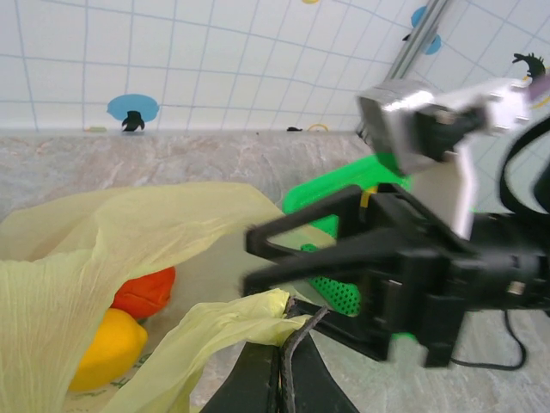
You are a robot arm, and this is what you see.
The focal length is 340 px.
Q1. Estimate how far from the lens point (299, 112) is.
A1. 82.7 cm

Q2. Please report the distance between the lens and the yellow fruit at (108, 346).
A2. 29.7 cm

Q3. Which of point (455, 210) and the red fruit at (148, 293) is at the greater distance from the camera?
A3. the red fruit at (148, 293)

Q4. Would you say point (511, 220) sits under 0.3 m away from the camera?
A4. yes

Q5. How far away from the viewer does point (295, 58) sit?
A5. 71.0 cm

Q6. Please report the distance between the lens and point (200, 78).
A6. 64.0 cm

